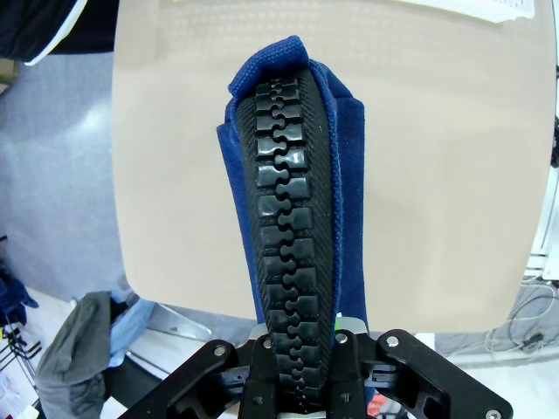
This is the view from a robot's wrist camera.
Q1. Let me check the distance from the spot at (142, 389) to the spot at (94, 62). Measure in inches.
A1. My estimate is 64.9 in.

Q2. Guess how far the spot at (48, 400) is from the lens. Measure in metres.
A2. The camera is 1.017 m from the spot at (48, 400).

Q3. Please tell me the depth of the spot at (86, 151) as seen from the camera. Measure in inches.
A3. 55.9 in or so.

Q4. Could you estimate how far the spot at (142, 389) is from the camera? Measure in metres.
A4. Somewhere near 1.290 m.

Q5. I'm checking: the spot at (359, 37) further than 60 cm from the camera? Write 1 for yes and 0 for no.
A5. 0

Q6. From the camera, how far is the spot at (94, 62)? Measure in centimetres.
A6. About 127.2 cm.

